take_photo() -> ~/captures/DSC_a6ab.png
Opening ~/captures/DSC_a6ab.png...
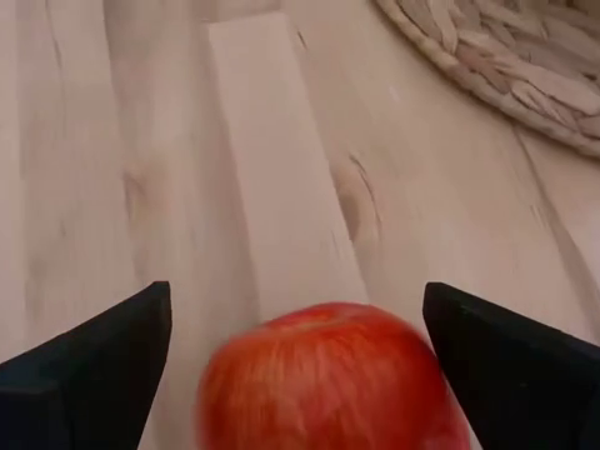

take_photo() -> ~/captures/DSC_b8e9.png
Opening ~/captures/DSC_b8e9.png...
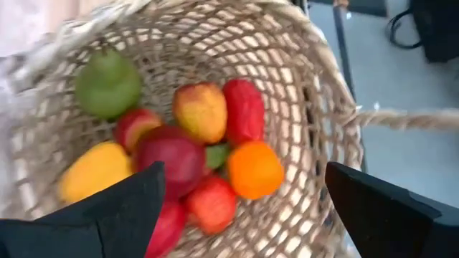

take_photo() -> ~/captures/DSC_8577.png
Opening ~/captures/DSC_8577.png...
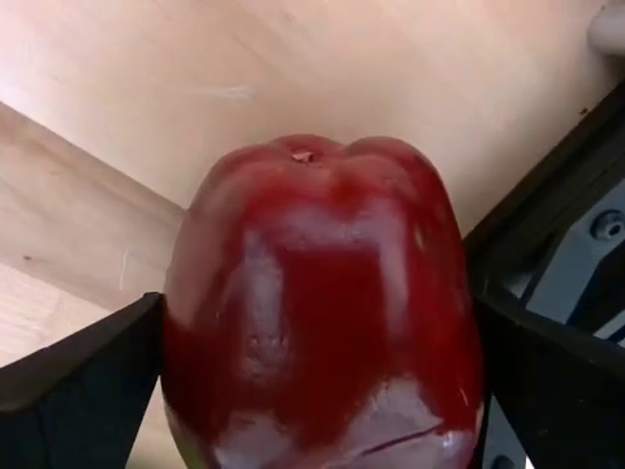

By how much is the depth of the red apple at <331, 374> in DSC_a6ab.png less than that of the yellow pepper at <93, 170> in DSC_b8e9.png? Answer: 156 millimetres
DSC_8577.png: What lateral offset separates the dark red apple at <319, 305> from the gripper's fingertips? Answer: left: 4 millimetres
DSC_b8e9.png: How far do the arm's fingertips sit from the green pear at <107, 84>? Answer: around 229 millimetres
